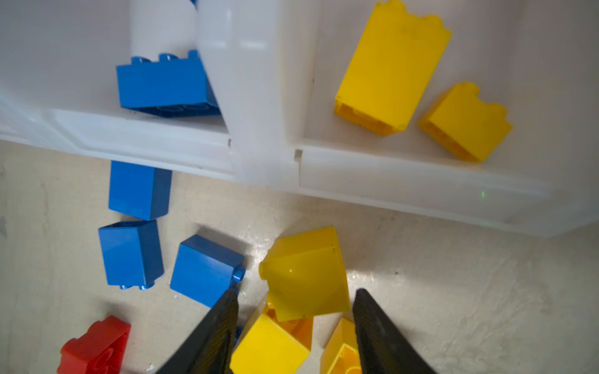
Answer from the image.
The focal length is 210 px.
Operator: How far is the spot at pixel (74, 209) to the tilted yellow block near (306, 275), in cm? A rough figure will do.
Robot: 19 cm
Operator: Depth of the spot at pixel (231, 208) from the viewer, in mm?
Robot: 144 mm
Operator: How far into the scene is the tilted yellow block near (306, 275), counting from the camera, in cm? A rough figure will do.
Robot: 11 cm
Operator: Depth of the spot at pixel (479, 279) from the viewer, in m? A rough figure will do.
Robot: 0.12 m
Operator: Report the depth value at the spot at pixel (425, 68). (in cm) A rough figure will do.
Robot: 8 cm
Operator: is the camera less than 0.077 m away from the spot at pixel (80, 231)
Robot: no
